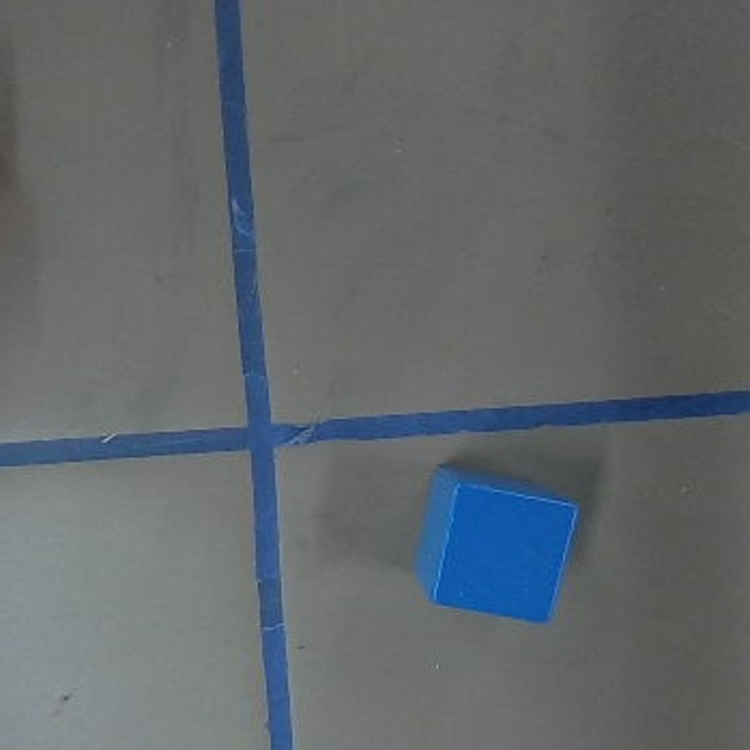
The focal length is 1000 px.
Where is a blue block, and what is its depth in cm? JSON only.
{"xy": [499, 534], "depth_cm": 38.4}
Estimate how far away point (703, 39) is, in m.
0.401
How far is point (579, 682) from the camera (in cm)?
44.7
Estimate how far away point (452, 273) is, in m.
0.414
